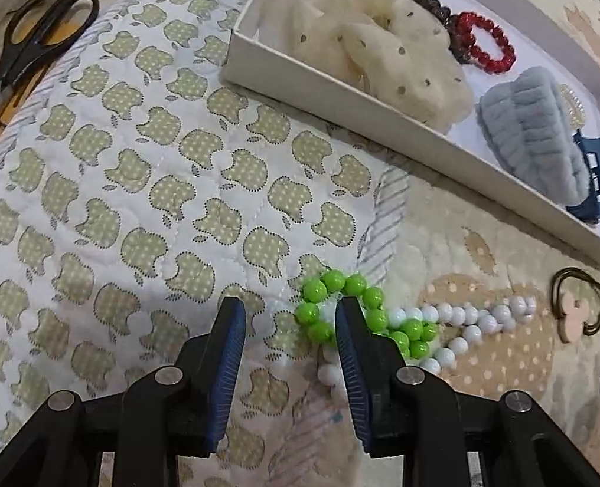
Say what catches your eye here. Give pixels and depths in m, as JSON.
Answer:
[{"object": "cream scrunchie", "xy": [369, 37], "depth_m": 0.131}]

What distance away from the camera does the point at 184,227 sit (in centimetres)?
14.2

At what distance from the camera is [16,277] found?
118 millimetres

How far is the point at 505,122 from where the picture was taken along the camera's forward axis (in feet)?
0.584

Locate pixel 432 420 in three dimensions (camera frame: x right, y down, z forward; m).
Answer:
(0.027, 0.037, 0.065)

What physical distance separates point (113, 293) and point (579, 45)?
0.417 meters

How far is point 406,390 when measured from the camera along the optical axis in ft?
0.246

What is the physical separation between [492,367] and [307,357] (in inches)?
4.13

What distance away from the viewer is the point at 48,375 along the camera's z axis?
114 mm

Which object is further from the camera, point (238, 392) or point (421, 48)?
point (421, 48)

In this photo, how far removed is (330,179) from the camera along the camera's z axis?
0.539ft

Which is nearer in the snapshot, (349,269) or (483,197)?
(349,269)

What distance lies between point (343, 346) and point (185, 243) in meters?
0.075

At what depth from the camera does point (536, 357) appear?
178 millimetres

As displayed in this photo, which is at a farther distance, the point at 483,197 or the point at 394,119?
the point at 483,197

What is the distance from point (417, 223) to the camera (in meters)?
0.172

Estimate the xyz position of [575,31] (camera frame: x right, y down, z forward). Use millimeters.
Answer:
(365, -266, 310)

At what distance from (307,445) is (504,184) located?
0.154m
